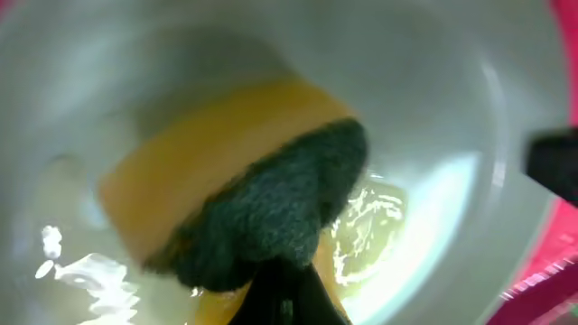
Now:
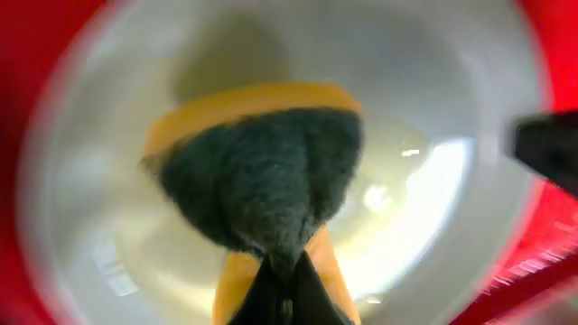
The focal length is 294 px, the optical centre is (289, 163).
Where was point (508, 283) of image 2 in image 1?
[509, 298]
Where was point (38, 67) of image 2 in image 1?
out of view
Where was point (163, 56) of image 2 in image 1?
[94, 67]
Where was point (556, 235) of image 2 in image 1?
[558, 246]
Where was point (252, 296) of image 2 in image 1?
on the gripper
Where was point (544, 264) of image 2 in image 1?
[545, 277]
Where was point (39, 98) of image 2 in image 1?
out of view
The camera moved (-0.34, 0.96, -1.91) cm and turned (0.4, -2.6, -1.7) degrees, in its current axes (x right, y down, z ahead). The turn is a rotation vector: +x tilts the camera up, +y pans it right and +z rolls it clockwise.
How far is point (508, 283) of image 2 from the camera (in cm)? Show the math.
In image 1: (509, 298)
Lens distortion: small
Without the rotation = (509, 298) rotated by (-0.4, 2.6, 1.7) degrees = (527, 312)
Parallax in y = 312 - 283 = 29 px
Pixels from centre = 312 - 163 = 149 px
Depth = (focal length · move down - pixels from centre · move ahead) / parallax = (294 · 0.96 - 149 · (-1.91)) / 29 = (282.24 - (-284.59)) / 29 = 566.83 / 29 = 19.5 cm
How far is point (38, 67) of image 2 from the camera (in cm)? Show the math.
In image 1: out of view, so can't triangulate
Depth by eye ≈ 8.3 cm
